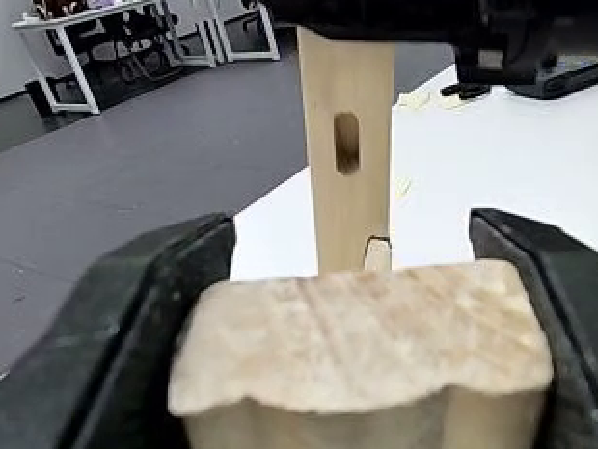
<question>How long would a straight line from pixel column 369, row 392 to pixel column 514, row 407 be, in m?</question>
<answer>~0.016 metres</answer>
<question>What's the depth of pixel column 514, row 407 in this frame, in m?</question>
<answer>~0.060 metres</answer>
<question>How far off is pixel column 550, row 251 from pixel column 188, row 359, in m?</question>
<answer>~0.045 metres</answer>
<question>Straight-line distance, pixel column 170, row 419 to pixel column 483, row 353, in m?</question>
<answer>~0.035 metres</answer>
<question>What's the distance to pixel column 369, row 392 from the camera position, in m?</question>
<answer>~0.062 metres</answer>
